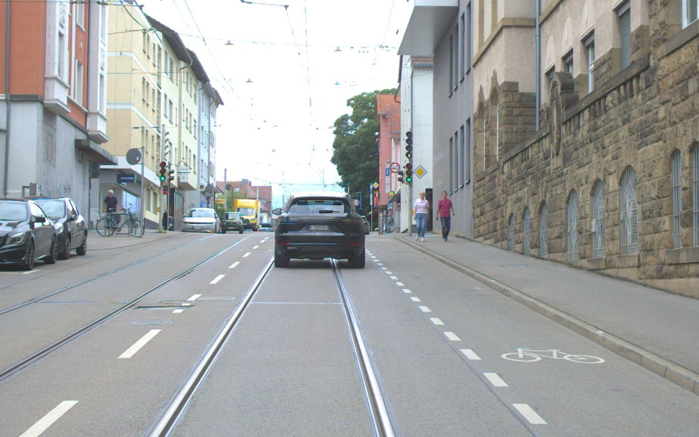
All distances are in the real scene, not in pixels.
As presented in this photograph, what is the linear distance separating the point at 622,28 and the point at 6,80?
25401 millimetres

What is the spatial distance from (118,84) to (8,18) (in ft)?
45.2

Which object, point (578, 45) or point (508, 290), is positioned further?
point (578, 45)

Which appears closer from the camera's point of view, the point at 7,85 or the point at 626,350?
the point at 626,350

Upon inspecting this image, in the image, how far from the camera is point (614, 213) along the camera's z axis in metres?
28.9

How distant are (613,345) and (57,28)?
3880cm

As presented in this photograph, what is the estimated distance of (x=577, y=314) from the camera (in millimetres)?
19243

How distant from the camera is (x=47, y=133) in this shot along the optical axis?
51.2m

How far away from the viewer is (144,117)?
7866cm

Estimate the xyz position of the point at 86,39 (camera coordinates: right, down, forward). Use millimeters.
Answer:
(-10344, -6996, 58608)

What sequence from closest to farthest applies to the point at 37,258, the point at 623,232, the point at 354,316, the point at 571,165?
1. the point at 354,316
2. the point at 623,232
3. the point at 37,258
4. the point at 571,165

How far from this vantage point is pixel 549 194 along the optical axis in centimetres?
3624

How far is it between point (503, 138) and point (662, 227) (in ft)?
72.1

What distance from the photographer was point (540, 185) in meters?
38.1

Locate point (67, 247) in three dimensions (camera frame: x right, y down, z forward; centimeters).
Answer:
(-611, 62, 3225)

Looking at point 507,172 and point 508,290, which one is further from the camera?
point 507,172

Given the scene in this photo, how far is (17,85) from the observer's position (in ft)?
168

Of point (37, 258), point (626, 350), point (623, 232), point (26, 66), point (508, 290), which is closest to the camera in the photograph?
point (626, 350)

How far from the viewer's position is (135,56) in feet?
258

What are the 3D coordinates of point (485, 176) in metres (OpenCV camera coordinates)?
(4.59, -1.40, 50.60)

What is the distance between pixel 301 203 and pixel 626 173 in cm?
749

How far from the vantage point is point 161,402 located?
36.4ft

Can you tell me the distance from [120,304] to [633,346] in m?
8.12
